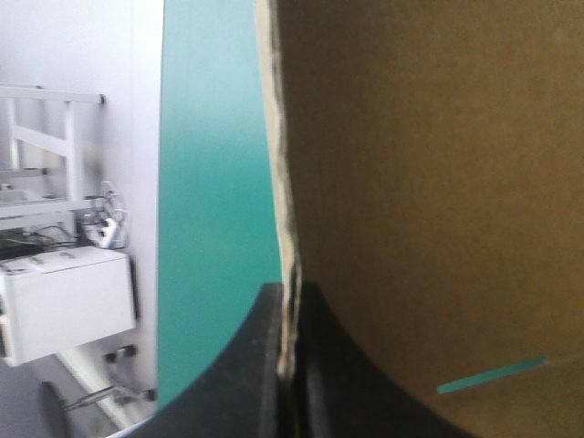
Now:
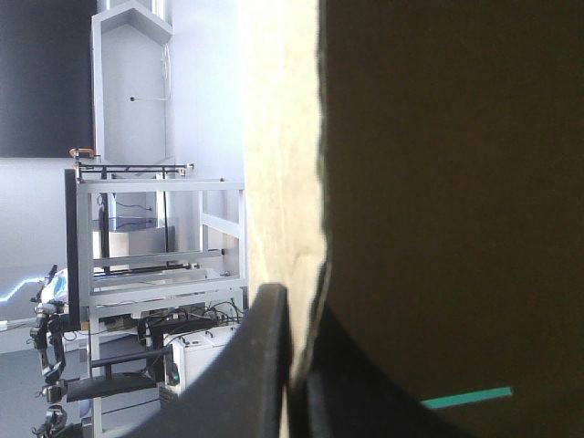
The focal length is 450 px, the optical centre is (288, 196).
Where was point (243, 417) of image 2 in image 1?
on the gripper
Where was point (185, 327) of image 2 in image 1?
[4, 254]
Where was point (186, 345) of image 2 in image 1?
[9, 273]
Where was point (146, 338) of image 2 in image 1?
out of view
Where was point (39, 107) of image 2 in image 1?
out of view
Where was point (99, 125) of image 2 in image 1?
out of view
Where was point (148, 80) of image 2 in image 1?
out of view
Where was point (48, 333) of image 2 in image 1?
out of view
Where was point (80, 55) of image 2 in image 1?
out of view
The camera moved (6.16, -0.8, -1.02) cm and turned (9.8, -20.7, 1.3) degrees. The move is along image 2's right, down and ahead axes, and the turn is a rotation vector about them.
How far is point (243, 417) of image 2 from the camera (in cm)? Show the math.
In image 1: it moves with the camera, so can't triangulate
Depth by eye ≈ 6.2 cm
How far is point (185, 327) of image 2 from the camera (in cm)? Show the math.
In image 1: (4, 254)
Lens distortion: small
Without the rotation = (4, 254) rotated by (-9.8, 20.7, -1.3) degrees = (192, 326)
Disparity in x = 192 − 185 = 7 px, too small to triangulate
Depth by eye ≈ 335.3 cm
